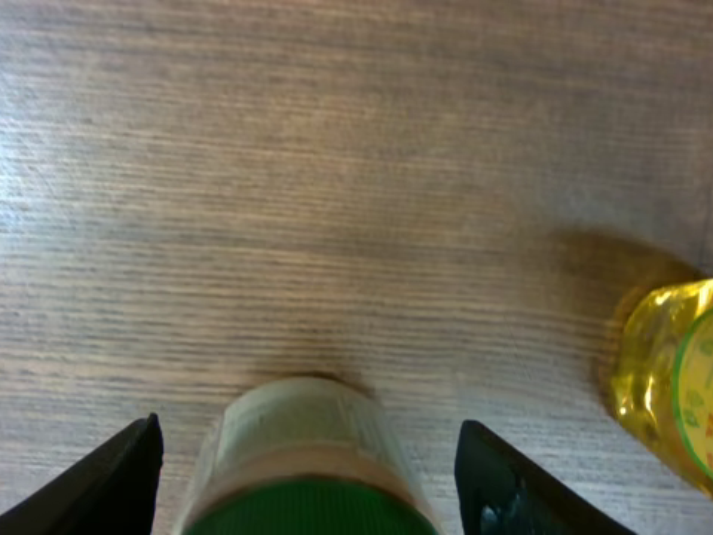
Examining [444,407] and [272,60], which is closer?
[272,60]

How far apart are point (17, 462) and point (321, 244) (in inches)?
4.91

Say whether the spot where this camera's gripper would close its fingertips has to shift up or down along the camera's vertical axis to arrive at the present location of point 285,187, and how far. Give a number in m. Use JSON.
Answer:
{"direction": "up", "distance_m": 0.059}

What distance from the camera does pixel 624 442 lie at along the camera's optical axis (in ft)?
0.578

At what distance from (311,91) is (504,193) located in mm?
68

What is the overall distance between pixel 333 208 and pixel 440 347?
58mm

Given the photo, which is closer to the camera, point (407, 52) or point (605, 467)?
point (407, 52)

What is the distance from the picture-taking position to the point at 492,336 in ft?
0.538

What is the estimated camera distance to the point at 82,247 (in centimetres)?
14.2

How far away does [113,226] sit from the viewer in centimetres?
14.2

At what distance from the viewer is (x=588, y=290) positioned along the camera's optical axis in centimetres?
16.6

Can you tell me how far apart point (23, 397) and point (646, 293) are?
208 millimetres

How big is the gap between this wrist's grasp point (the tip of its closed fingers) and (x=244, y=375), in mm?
66

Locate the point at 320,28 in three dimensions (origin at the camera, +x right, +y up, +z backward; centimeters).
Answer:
(-1.1, 7.1, -14.3)

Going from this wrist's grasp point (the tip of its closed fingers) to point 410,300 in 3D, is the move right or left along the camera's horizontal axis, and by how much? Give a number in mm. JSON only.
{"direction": "right", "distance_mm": 27}

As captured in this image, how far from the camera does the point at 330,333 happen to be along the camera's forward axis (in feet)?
0.513

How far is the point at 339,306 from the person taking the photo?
0.156 m

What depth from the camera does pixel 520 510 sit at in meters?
0.069

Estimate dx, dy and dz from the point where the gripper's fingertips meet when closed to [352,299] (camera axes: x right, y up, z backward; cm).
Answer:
(0.8, 2.4, -6.1)

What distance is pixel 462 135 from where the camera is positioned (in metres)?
0.153

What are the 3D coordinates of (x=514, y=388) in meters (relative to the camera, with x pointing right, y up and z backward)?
(0.053, -0.041, -0.168)

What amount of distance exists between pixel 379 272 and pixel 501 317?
0.043 meters

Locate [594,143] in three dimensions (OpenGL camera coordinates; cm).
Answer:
(7.5, 3.9, -15.9)

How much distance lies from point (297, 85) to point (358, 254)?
0.180 feet
